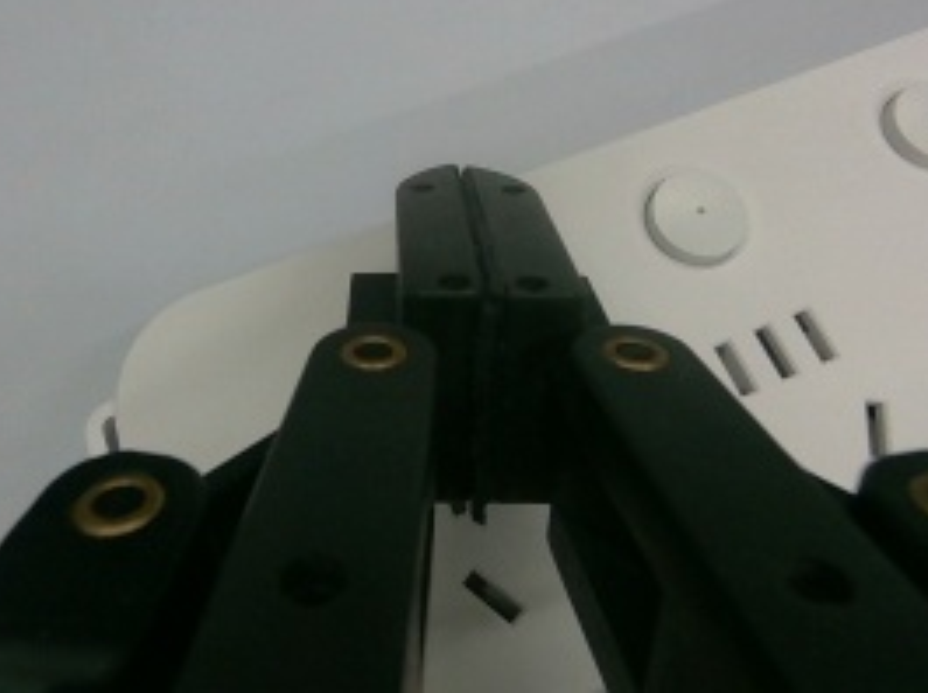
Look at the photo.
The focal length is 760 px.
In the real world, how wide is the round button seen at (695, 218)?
15 mm

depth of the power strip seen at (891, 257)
111 mm

